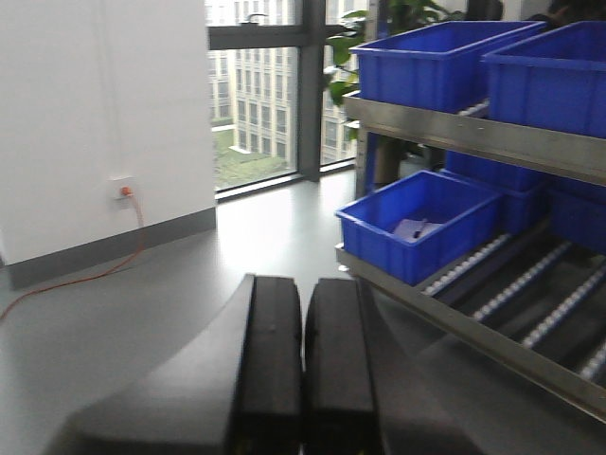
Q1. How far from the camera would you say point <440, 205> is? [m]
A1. Approximately 1.896 m.

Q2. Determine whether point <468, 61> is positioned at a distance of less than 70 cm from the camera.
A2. No.

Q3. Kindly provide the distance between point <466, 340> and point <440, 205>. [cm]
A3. Approximately 69.1 cm.

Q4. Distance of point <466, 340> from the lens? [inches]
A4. Approximately 52.4 in.

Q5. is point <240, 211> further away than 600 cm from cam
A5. No.

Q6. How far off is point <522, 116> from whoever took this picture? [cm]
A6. Approximately 109.5 cm.

